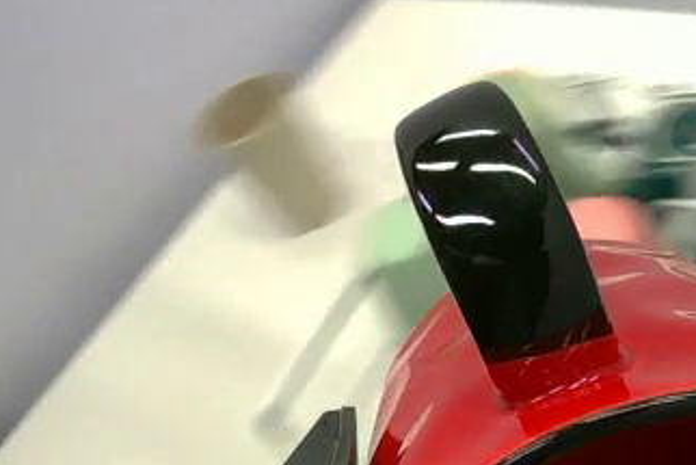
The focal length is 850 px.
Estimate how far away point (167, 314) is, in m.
0.799
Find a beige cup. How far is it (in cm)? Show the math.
Pixel: (253, 120)
Edge pixels: (237, 85), (300, 232)
Size in the image = √((300 - 237)² + (232 - 85)²) = 160 px
Real size ≈ 13.8 cm
Distance = focal length · real size / size in the image = 850 · 13.8 / 160 = 73.3 cm
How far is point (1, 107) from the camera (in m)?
0.748
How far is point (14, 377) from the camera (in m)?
0.830
